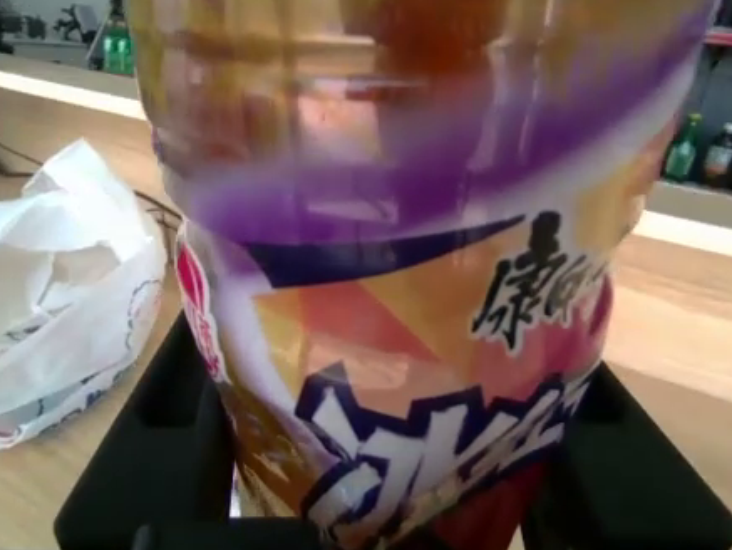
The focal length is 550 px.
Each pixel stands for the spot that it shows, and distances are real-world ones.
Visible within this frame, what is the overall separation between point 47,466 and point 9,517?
0.037 metres

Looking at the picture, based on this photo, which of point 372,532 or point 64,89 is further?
point 64,89

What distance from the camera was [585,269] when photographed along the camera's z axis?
66 mm

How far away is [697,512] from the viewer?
0.226ft

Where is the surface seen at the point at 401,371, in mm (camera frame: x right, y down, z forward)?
(4, 11, 63)

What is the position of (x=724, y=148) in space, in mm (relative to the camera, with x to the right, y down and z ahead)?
(982, -348, 1575)

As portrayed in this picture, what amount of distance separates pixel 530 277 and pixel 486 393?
0.051ft

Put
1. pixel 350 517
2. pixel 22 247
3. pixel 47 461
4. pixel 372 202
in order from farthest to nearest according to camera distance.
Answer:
pixel 22 247 → pixel 47 461 → pixel 350 517 → pixel 372 202

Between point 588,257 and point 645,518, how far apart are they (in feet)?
0.107

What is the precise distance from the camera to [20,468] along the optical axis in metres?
0.297

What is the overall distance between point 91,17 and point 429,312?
12.063 ft

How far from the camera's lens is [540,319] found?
0.065m

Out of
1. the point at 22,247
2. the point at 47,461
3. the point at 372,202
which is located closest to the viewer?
the point at 372,202

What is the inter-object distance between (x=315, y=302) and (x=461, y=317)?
1.6 centimetres

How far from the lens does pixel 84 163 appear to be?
0.450 metres

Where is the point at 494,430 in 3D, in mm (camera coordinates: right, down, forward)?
(16, 20, 71)

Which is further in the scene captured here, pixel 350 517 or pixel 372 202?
pixel 350 517

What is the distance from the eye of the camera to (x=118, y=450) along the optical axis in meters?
0.071

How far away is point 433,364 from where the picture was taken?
0.208 feet

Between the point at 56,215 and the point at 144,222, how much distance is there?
117 mm

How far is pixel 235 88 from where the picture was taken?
0.052 m

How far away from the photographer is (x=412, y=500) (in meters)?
0.073
